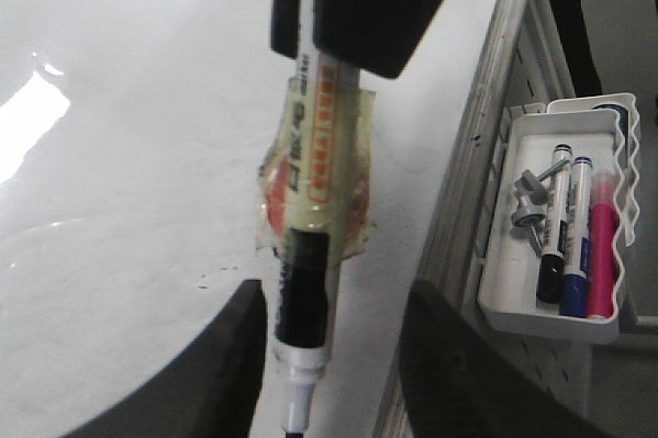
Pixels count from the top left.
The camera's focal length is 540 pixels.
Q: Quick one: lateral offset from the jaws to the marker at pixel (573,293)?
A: Right 164 mm.
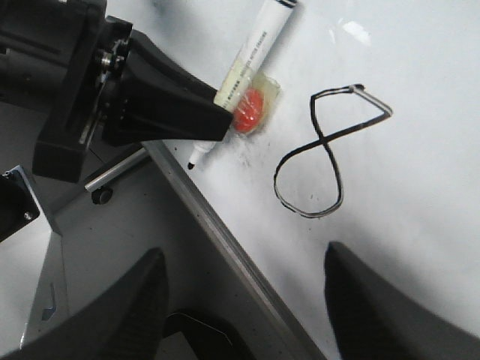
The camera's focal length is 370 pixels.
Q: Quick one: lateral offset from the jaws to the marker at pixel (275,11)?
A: Right 20 mm.
